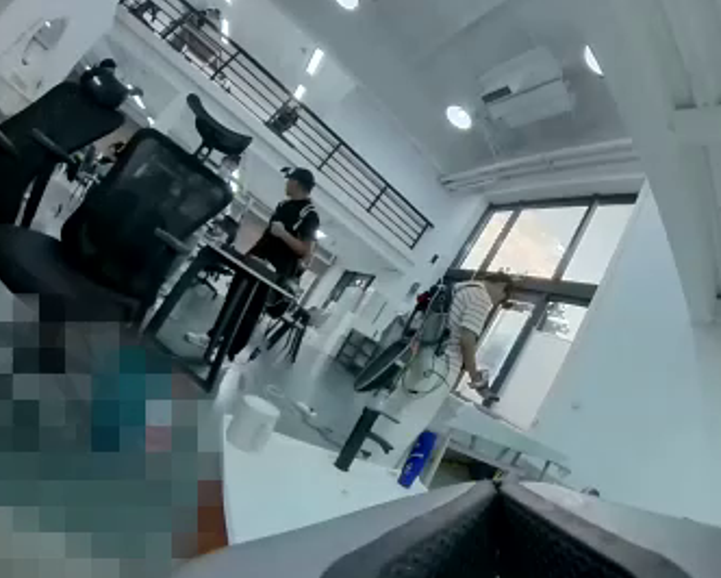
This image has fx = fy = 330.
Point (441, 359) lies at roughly 1.973 meters from the camera.
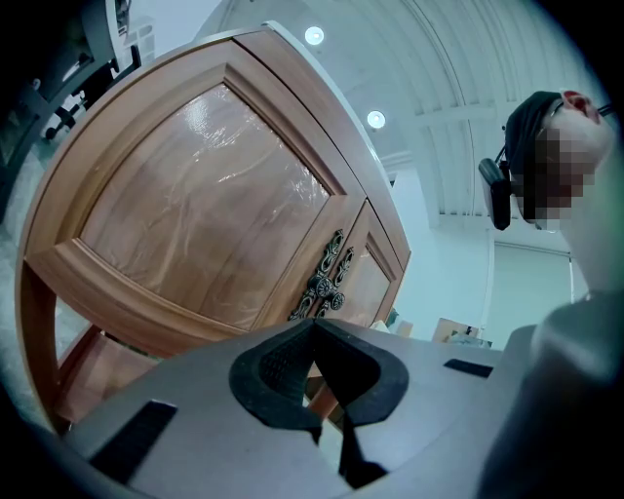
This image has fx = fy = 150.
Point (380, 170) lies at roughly 0.241 meters from the camera.
